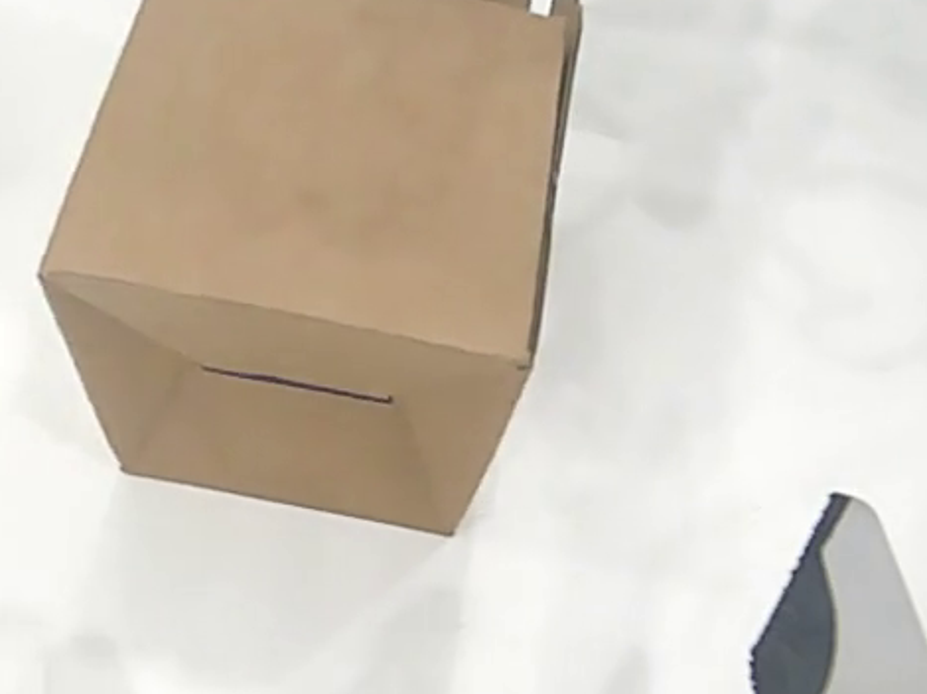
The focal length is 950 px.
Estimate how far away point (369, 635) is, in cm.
21.0
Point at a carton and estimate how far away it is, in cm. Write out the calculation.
Pixel: (294, 259)
Opposite edges: (82, 157), (547, 248)
Apparent size = sqrt((547 - 82)^2 + (248 - 157)^2) = 474 px
True size: about 8.1 cm
Distance from the camera = focal length * true size / apparent size = 950 * 8.1 / 474 = 16.2 cm
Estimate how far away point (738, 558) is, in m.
0.223
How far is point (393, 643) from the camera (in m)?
0.209
